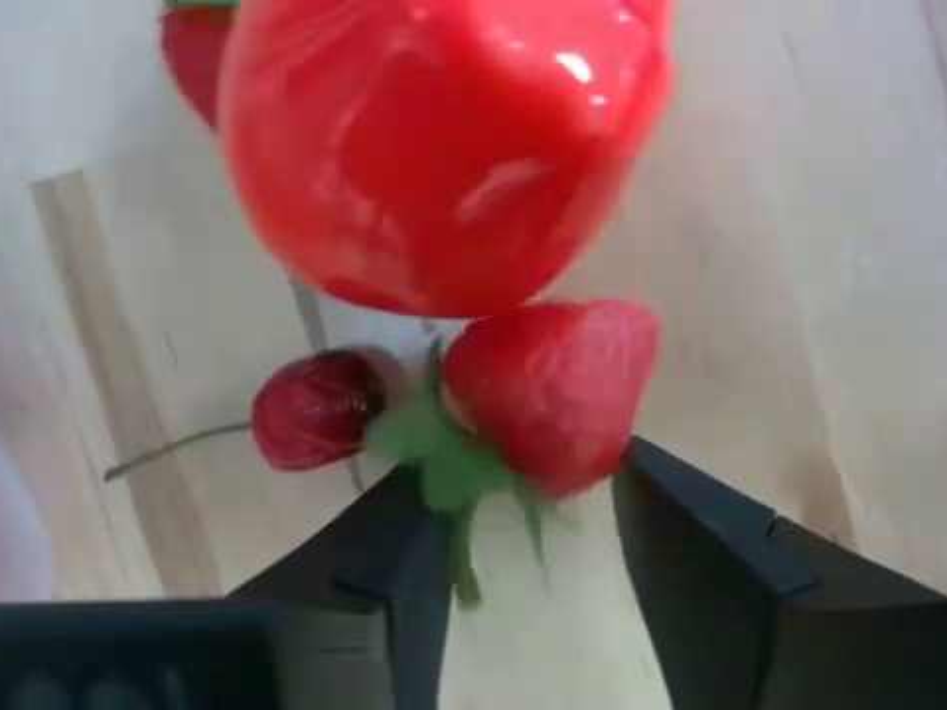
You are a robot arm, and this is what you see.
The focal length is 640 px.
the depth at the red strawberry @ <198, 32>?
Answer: Maybe 98 mm.
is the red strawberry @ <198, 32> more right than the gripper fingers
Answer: No.
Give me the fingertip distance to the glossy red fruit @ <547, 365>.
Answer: It's 24 mm.
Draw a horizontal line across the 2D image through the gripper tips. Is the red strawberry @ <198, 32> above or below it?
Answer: The red strawberry @ <198, 32> appears above the gripper tips in the 2D image.
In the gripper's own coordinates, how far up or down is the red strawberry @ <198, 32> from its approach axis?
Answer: Approximately 67 mm up.
